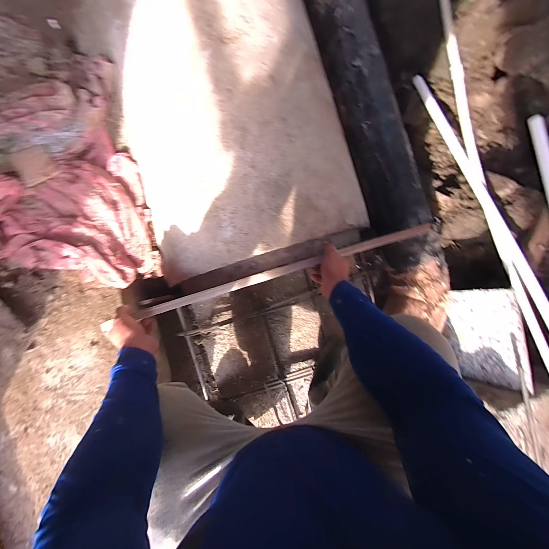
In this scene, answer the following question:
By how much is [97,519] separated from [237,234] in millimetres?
476

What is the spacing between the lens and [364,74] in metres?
0.684

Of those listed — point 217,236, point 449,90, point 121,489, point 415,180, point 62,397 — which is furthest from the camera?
point 449,90

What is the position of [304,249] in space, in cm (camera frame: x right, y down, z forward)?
(7.5, -6.1, 57.4)

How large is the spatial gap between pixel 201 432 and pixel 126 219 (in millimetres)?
556

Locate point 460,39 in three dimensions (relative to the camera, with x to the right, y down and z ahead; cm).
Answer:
(61.1, -77.5, 75.9)

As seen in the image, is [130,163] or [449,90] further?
[449,90]

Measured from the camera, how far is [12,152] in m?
0.586

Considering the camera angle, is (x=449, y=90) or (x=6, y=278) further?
(x=449, y=90)

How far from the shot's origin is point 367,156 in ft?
2.463

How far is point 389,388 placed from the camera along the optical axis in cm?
36.1

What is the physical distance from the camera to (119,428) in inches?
13.29

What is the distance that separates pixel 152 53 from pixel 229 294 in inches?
26.41

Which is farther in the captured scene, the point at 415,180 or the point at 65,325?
the point at 415,180

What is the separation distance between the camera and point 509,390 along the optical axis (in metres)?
0.725

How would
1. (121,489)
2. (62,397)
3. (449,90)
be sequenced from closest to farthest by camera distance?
(121,489) → (62,397) → (449,90)

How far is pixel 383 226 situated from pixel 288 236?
410 millimetres

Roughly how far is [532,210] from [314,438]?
3.118 ft

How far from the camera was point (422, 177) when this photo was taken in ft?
2.880

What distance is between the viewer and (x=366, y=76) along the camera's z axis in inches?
26.85

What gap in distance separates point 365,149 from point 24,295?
1.051m

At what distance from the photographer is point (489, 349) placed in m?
0.755

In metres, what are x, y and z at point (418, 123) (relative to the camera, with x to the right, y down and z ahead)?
(0.549, -0.579, 0.881)
